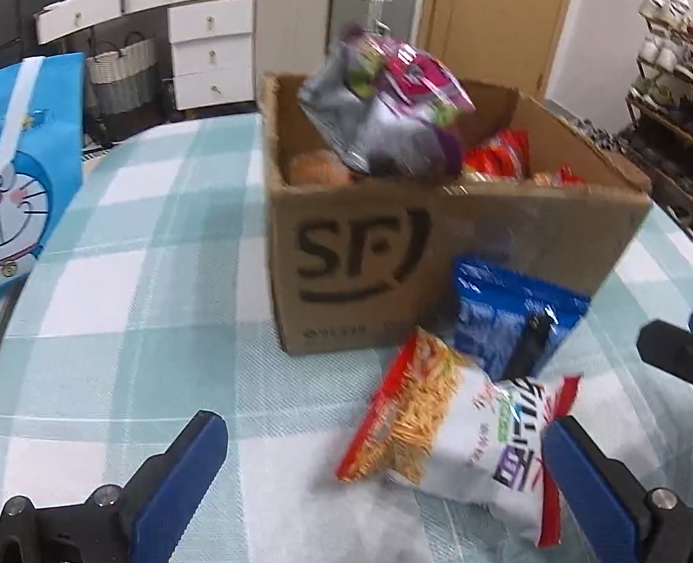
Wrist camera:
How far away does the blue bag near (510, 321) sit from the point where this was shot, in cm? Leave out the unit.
15.7
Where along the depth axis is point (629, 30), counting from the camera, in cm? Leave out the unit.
129.4
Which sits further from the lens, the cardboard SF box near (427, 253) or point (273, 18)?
point (273, 18)
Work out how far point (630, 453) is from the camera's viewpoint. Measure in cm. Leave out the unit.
15.6
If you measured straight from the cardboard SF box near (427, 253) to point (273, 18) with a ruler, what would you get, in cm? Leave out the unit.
155.8
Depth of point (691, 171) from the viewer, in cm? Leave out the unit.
103.9
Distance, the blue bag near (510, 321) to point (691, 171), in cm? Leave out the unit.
168.6
